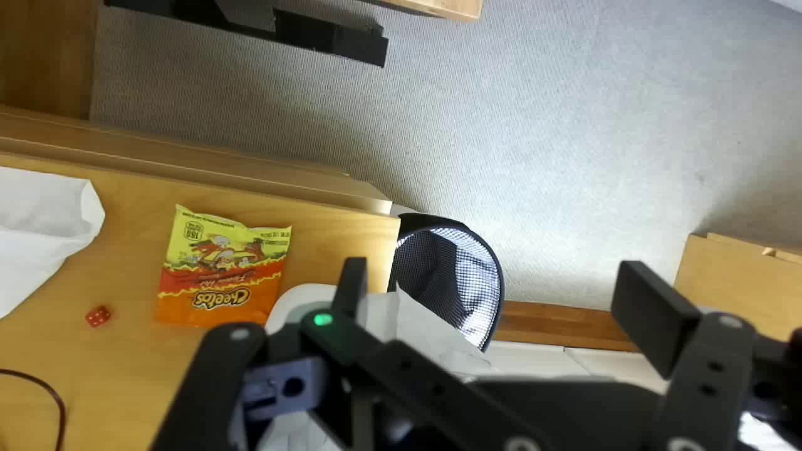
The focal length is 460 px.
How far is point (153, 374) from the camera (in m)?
0.517
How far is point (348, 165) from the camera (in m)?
1.270
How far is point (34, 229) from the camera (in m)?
0.448
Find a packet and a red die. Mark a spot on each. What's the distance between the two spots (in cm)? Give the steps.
Packet: at (223, 262), depth: about 48.9 cm
Red die: at (98, 315), depth: about 48.4 cm
Difference across the image: about 14.1 cm
Depth difference = 48.9 - 48.4 = 0.5 cm
Straight-line distance = sqrt(difference across the image^2 + depth difference^2) = sqrt(14.1^2 + 0.5^2) = 14.1 cm
